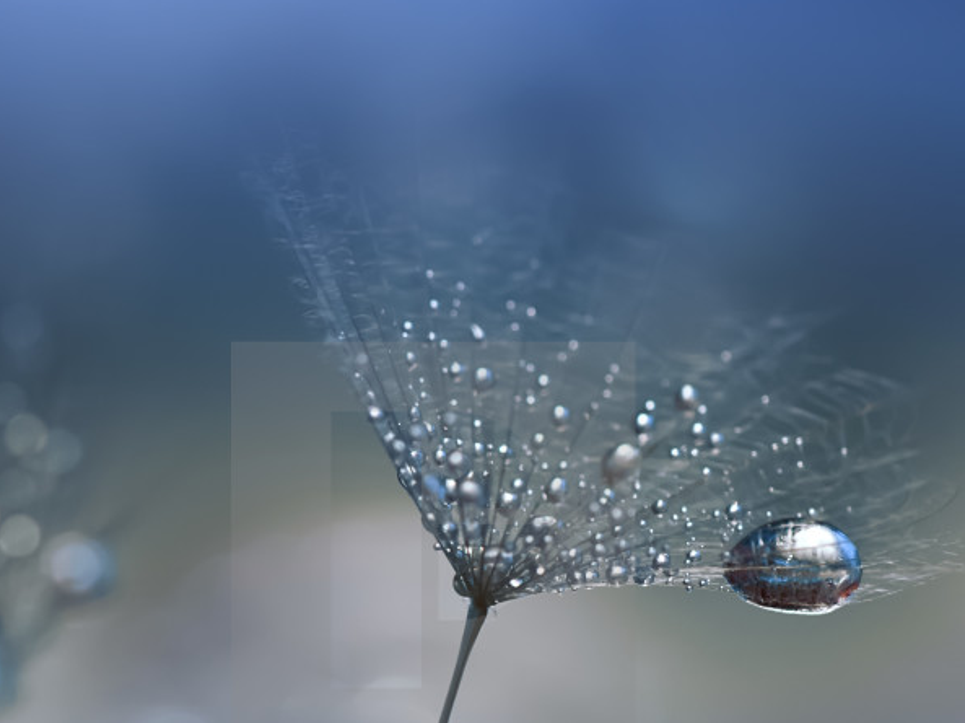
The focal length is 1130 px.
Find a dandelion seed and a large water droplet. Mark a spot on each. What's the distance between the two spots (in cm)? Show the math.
Dandelion seed: pixel (589, 442), depth ~ 1.8 cm
Large water droplet: pixel (794, 565), depth ~ 1.8 cm
Offset in the image plane ~ 0.4 cm
Depth offset = 1.8 - 1.8 = 0.0 cm
Straight-line distance = sqrt(offset in the image plane**2 + depth offset**2) = sqrt(0.4**2 + 0.0**2) = 0.4 cm
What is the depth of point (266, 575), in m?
0.019
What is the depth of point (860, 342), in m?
0.019
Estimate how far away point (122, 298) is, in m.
0.019
